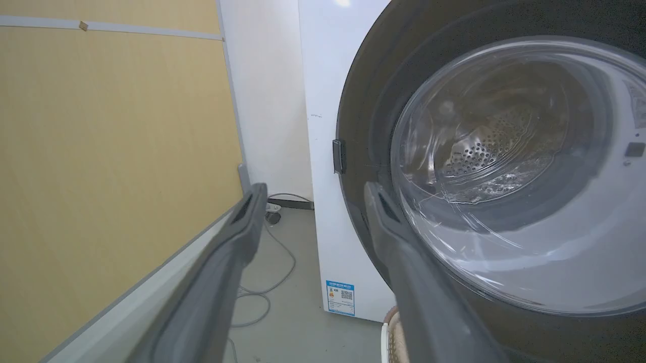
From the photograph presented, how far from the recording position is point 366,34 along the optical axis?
0.364m

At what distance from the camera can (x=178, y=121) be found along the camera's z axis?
803 mm

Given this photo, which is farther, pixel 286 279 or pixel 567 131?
pixel 286 279

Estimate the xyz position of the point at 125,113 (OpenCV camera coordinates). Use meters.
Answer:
(-0.524, -0.165, 0.644)

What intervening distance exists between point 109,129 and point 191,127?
0.257 m

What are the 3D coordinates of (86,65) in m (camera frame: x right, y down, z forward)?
(-0.549, -0.255, 0.547)

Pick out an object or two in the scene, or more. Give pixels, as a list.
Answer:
- door (504, 282)

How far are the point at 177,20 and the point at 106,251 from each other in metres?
0.708

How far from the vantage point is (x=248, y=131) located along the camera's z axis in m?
1.093

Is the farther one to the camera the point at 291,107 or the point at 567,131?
the point at 291,107

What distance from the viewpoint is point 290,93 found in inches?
37.92

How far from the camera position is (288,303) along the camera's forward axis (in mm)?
713

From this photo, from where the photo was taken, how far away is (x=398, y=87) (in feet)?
1.207

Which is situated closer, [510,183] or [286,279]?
[510,183]

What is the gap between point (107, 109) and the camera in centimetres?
60.5

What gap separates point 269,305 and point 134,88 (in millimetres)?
717

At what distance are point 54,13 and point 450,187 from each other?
34.71 inches

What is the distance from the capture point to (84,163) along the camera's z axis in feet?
1.872
